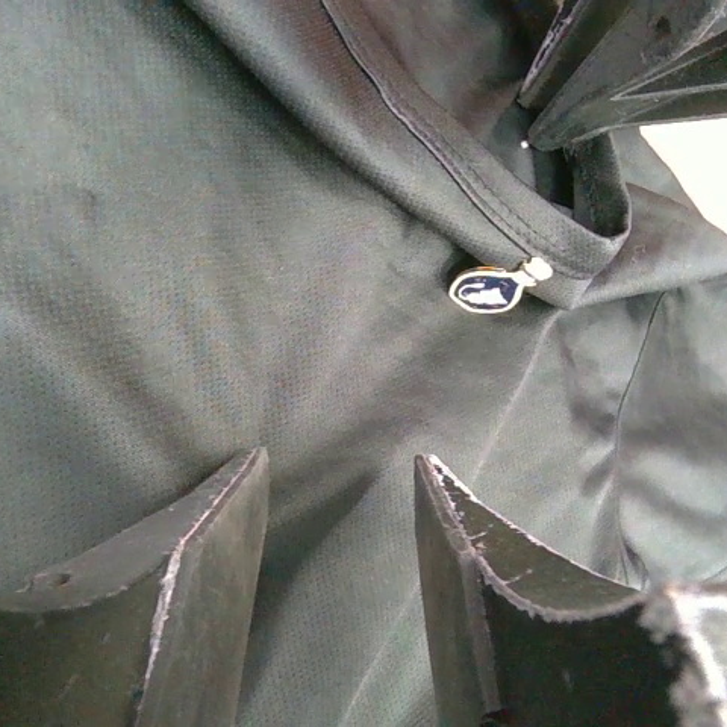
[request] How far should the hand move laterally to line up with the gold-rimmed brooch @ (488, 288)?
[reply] 45 millimeters to the right
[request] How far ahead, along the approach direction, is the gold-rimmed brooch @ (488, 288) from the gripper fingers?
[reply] 59 millimeters
